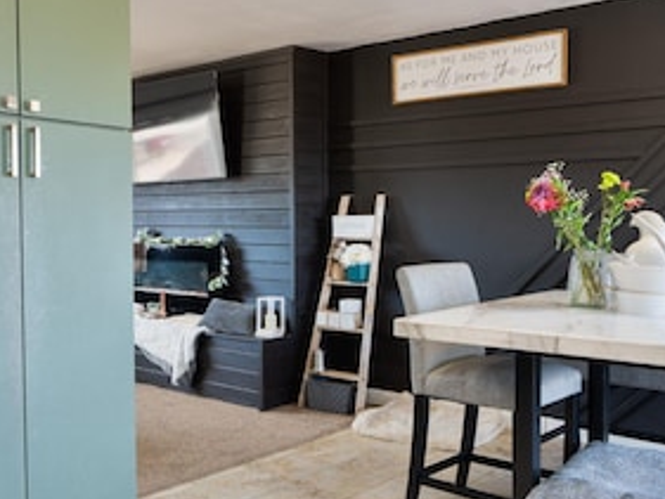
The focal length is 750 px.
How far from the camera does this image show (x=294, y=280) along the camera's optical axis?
4988 millimetres

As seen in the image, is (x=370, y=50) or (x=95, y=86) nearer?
(x=95, y=86)

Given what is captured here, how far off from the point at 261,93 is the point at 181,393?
215 centimetres

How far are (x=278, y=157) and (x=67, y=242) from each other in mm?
2957

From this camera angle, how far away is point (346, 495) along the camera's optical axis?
325cm

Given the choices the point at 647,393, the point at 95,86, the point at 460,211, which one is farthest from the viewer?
the point at 460,211

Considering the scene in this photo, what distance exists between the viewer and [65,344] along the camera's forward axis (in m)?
2.14

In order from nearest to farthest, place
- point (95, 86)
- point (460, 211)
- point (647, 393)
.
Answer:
point (95, 86)
point (647, 393)
point (460, 211)

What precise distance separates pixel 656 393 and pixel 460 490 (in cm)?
143

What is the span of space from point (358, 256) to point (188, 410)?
1.47m

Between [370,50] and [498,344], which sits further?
[370,50]

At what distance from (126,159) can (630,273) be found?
1.75 m

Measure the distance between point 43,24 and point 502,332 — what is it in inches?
62.8

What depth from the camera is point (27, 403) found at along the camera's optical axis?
2049 millimetres

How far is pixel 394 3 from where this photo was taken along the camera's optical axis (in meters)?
4.00

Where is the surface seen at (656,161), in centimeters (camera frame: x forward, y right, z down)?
(384, 164, -44)

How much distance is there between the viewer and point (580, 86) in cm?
407

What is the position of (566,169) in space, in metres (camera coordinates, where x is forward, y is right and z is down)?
(4.12, 1.27, -0.44)

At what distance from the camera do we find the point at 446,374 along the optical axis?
299 centimetres

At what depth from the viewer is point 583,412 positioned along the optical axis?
13.1ft

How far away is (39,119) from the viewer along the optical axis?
6.77ft

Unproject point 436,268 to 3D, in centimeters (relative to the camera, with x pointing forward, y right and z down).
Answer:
(320, 44, 8)
